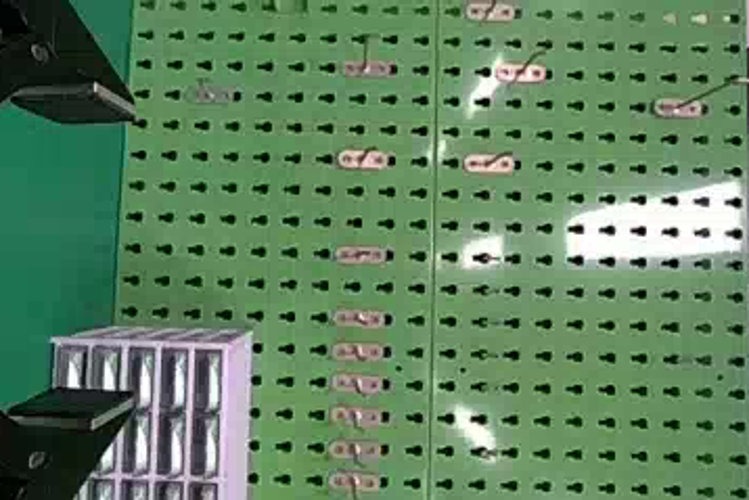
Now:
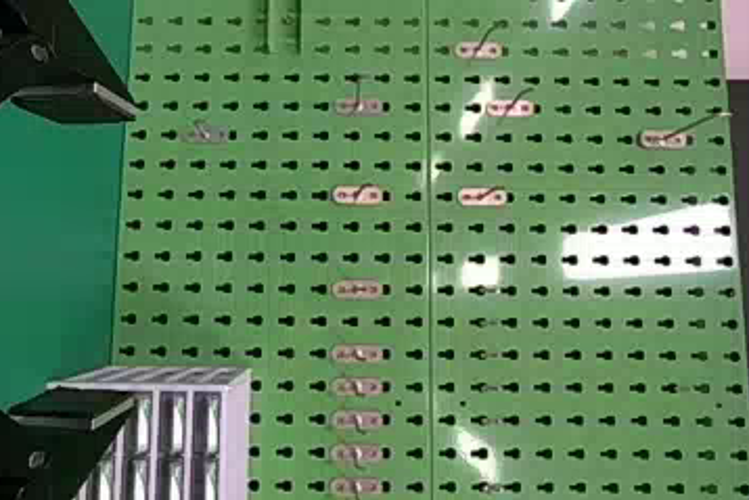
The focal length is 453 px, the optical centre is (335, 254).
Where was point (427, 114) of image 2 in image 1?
[436, 77]
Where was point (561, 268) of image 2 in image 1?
[567, 238]
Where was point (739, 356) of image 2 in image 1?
[743, 330]
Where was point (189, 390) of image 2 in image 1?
[190, 347]
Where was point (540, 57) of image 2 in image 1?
[554, 20]
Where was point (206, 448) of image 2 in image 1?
[207, 406]
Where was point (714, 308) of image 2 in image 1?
[721, 280]
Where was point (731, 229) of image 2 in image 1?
[742, 201]
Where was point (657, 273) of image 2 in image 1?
[665, 244]
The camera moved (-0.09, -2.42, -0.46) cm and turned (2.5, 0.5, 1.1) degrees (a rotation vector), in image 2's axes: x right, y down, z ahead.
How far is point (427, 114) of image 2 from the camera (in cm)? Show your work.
In image 1: (436, 77)
Lens distortion: small
With the camera's turn undone = (436, 77) rotated by (-2.5, -0.5, -1.1) degrees = (427, 98)
Parallax in y = 98 - 114 = -16 px
Pixels from centre = 98 - 254 = -156 px
Depth = (focal length × move down - pixels from centre × move ahead) / parallax = (453 × (-2.42) - (-156) × (-0.46)) / (-16) = (-1096.26 - 71.76) / (-16) = -1168.02 / (-16) = 73.0 cm
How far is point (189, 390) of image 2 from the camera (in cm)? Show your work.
In image 1: (190, 347)
Lens distortion: small
With the camera's turn undone = (190, 347) rotated by (-2.5, -0.5, -1.1) degrees = (186, 371)
Parallax in y = 371 - 390 = -19 px
Pixels from centre = 371 - 254 = 117 px
Depth = (focal length × move down - pixels from centre × move ahead) / parallax = (453 × (-2.42) - 117 × (-0.46)) / (-19) = (-1096.26 - (-53.82)) / (-19) = -1042.44 / (-19) = 54.9 cm
